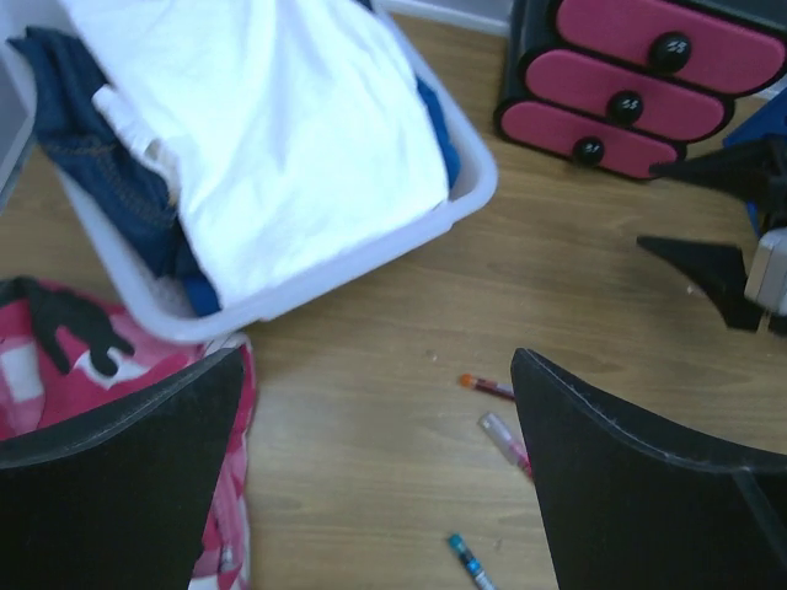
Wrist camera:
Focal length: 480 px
Input: A hand reaching in from which edge of the photo is less likely to knock the white bin at (156,301), right or left?
(a) left
(b) right
Output: b
Input: Swinging the camera left or right: which one points it more away from the pink camouflage cloth at (44,353)?
(a) left
(b) right
Output: b
Input: In the camera image, which side of the blue pen at (469,559), right or left, is the one farther from the gripper?
(a) right
(b) left
Output: a
